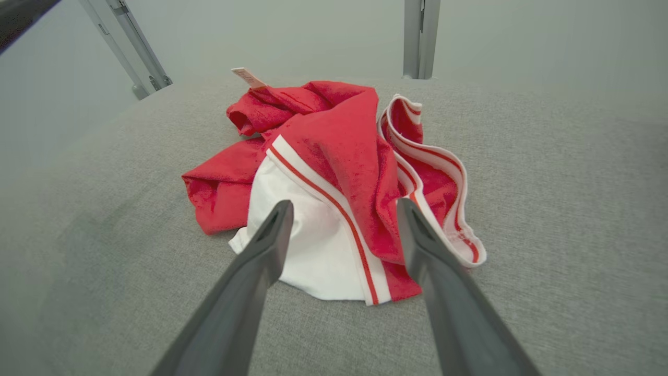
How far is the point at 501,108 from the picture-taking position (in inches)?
11.52

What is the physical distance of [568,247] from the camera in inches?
6.60

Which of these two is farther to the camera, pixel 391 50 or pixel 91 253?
pixel 391 50

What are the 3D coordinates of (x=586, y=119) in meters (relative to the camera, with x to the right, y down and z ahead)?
(0.270, -0.073, 0.260)

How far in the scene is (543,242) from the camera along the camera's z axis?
173mm

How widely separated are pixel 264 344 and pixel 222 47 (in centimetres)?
97.4

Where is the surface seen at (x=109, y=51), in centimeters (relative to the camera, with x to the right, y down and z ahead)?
(-81.1, -49.6, 89.9)

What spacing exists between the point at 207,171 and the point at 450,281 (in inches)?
9.19

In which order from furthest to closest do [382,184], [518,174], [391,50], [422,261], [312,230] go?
[391,50] > [518,174] > [312,230] > [382,184] > [422,261]

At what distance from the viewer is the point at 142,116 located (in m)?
0.449

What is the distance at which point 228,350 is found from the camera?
0.187ft

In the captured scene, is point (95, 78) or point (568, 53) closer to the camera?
point (568, 53)

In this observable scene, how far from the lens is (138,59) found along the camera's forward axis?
1.000 metres

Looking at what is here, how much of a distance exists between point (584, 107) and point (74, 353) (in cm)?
54.9

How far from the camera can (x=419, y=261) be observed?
0.082 m

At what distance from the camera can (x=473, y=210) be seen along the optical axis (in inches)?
7.82

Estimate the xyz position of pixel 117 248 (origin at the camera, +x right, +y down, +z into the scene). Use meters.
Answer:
(-0.210, 0.060, 0.245)

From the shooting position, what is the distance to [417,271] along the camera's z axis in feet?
0.274

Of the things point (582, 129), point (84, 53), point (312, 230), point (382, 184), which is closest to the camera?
point (382, 184)

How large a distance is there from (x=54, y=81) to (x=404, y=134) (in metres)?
1.151

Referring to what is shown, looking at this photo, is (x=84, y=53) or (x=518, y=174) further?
(x=84, y=53)

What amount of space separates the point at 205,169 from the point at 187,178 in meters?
0.020

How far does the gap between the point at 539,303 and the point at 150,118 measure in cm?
55.1
